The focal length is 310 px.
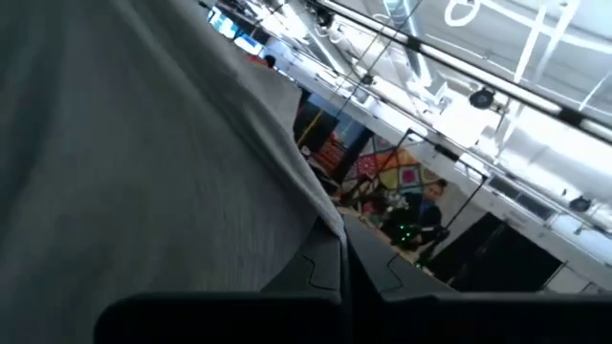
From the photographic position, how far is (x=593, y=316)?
35mm

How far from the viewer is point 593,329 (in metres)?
0.035

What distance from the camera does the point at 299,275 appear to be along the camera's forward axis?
0.209 feet

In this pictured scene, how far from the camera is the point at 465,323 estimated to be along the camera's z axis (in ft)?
0.116

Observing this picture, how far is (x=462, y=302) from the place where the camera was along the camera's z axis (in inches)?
1.37

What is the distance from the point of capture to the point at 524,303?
0.035 metres

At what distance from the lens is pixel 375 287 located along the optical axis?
62 millimetres

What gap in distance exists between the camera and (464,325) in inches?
1.39

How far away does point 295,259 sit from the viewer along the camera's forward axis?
0.234 feet
